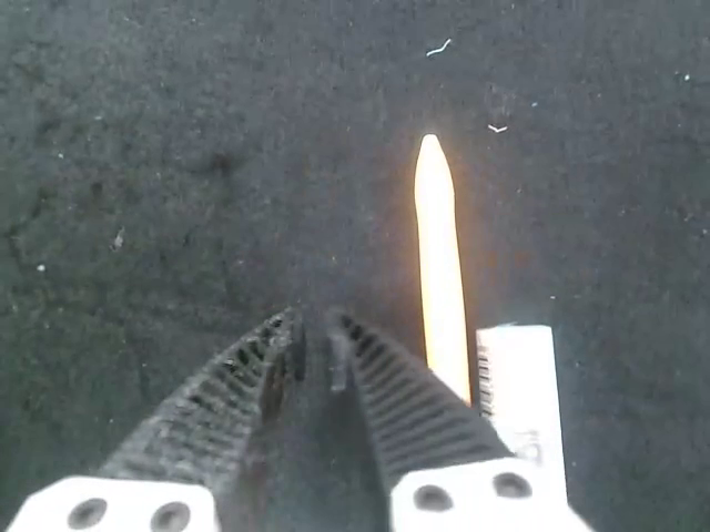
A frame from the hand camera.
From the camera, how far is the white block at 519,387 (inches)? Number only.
5.1

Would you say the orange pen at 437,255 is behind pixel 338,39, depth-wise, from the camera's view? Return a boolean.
false

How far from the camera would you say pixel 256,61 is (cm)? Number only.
15.8

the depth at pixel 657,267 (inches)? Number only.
5.9

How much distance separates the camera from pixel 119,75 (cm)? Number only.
15.8

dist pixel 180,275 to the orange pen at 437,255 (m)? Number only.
0.075

